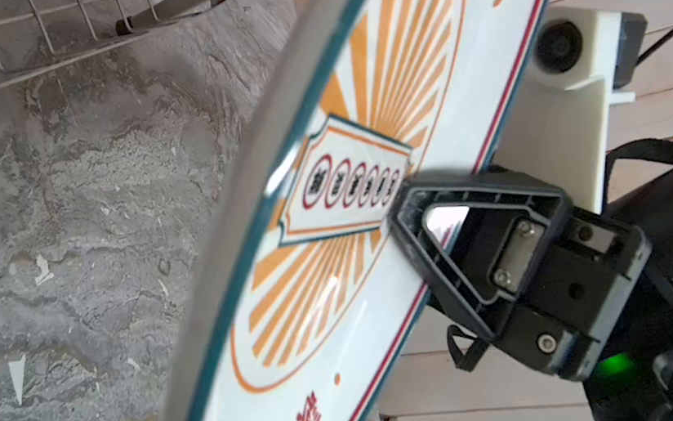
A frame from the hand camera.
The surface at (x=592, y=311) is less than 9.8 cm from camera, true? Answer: No
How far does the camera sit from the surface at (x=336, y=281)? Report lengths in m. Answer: 0.142 m
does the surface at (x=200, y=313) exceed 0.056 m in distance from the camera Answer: Yes
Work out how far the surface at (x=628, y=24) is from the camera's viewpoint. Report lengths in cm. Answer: 23.5 cm
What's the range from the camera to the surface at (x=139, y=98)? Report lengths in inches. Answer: 14.1 in
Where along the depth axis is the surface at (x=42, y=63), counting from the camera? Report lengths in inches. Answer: 10.8 in
